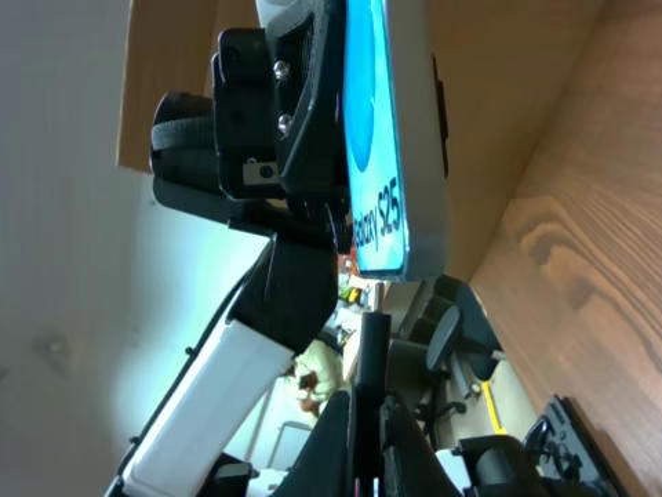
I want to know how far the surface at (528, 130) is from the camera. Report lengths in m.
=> 0.75
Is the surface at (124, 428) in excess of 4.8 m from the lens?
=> No
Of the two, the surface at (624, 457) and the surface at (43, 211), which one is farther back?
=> surface at (43, 211)
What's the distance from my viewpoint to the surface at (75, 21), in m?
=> 1.99
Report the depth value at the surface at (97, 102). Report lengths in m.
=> 2.11
